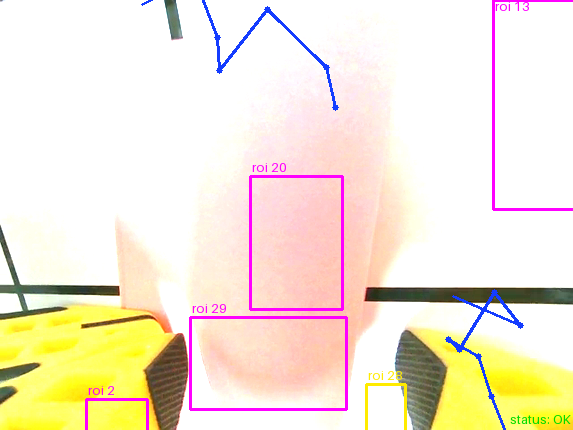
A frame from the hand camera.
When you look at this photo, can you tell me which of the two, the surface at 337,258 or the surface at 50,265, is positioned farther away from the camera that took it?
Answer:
The more distant is the surface at 50,265.
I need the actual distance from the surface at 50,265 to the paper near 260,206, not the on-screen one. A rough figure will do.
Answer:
My estimate is 95 mm.
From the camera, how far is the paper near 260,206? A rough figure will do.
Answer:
I'd estimate 94 mm.
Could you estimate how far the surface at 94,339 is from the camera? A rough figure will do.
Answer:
It's roughly 99 mm from the lens.
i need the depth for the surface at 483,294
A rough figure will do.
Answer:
The surface at 483,294 sits about 82 mm away.
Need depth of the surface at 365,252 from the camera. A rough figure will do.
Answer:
Maybe 89 mm.
